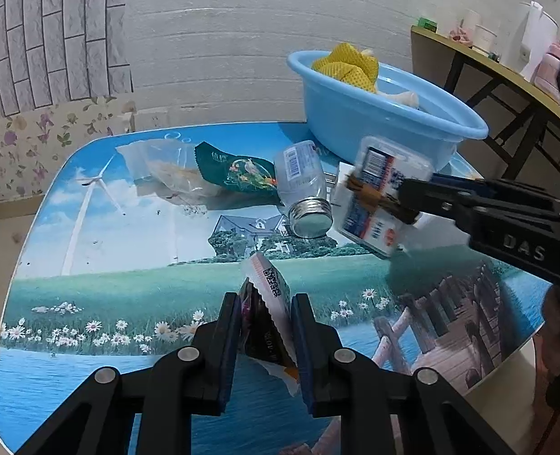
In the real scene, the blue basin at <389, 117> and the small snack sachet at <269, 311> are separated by 194 mm, point to point.
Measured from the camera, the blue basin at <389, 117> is 214 mm away.
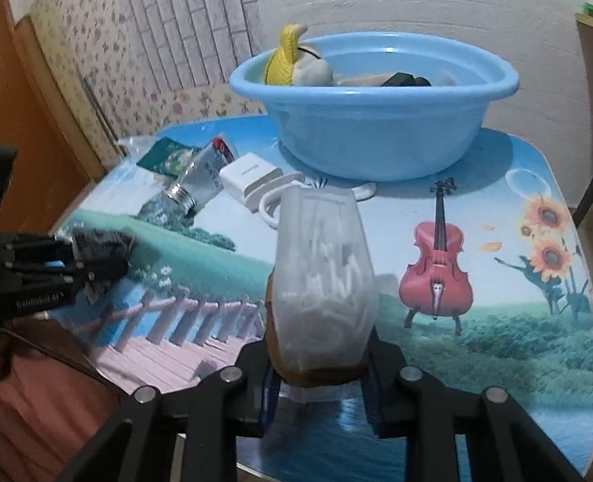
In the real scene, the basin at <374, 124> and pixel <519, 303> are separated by 144 mm, point to point.
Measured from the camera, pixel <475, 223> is 180 mm away.
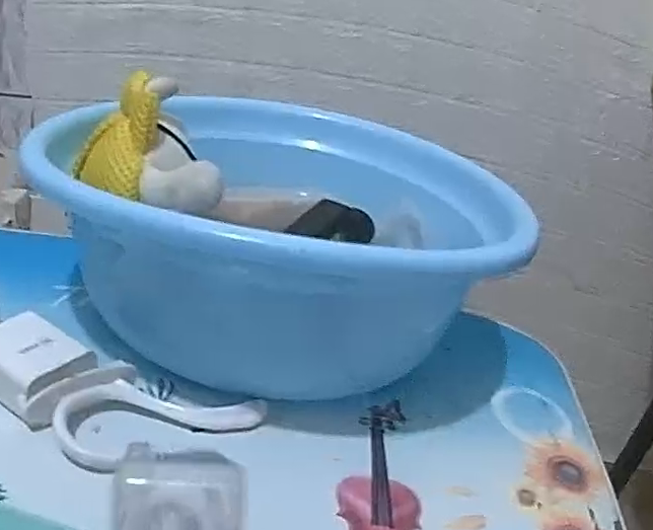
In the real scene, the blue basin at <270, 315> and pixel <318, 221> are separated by 71 mm, point to point.
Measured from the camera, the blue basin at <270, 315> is 234 mm away.
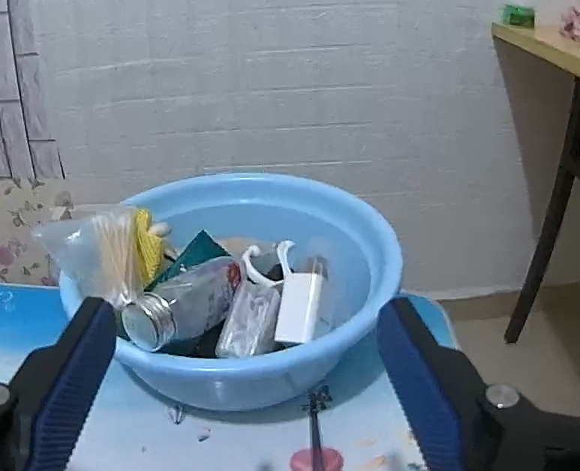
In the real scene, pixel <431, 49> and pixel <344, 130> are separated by 231 mm, point to point.
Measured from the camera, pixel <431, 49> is 774 mm away.
